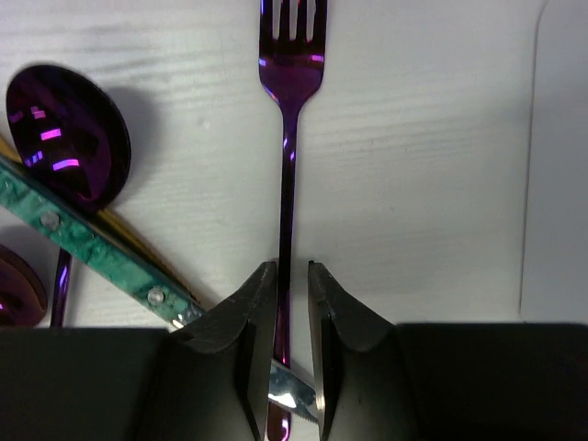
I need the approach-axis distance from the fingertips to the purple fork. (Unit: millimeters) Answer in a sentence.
Projected onto the approach axis, the distance from the fingertips to the purple fork comes to 46 millimetres.
